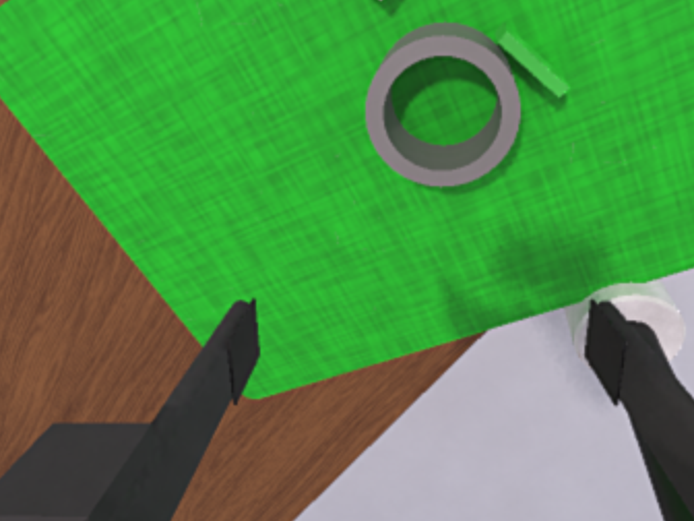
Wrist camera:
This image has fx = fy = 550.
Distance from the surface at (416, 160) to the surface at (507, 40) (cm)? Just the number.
10
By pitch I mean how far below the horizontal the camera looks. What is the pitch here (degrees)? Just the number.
55
